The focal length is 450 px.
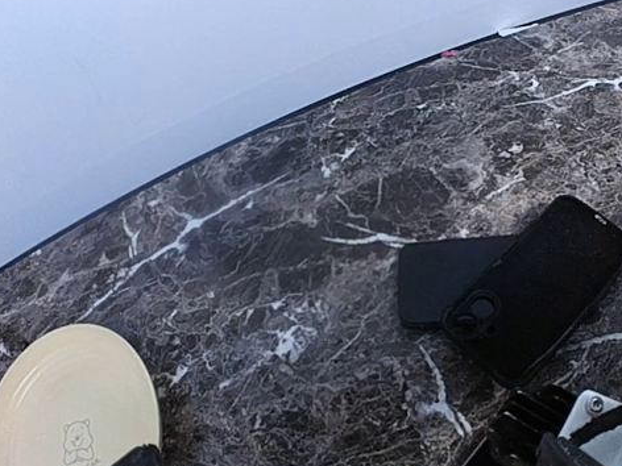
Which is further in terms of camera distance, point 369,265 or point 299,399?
point 369,265

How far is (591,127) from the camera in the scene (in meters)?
0.37

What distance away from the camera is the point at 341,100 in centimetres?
47.9

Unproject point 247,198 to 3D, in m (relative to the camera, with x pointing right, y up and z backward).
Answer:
(-0.060, 0.033, -0.424)

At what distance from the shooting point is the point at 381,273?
339 millimetres

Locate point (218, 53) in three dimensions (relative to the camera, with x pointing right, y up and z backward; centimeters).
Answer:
(-9.6, 18.1, -42.8)

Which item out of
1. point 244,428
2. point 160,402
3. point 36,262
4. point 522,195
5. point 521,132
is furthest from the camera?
point 36,262

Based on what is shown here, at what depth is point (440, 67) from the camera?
47.7 cm

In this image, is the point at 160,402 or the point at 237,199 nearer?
the point at 160,402

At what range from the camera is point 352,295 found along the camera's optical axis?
33.5cm

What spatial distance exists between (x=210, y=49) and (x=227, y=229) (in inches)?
7.20

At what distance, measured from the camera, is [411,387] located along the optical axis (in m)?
0.28

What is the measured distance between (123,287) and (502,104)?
0.41m

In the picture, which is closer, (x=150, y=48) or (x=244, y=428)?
(x=244, y=428)

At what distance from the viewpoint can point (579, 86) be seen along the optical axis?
1.341ft

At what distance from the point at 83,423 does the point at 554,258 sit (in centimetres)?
38.5

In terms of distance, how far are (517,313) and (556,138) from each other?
0.20 meters

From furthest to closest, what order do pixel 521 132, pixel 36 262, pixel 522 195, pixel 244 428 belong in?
1. pixel 36 262
2. pixel 521 132
3. pixel 522 195
4. pixel 244 428

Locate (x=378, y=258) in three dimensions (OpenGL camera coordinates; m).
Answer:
(0.053, -0.020, -0.348)

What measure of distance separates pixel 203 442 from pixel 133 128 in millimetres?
324

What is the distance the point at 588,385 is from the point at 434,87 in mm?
337

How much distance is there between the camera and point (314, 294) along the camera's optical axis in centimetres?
34.3

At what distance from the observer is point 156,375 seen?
0.34m
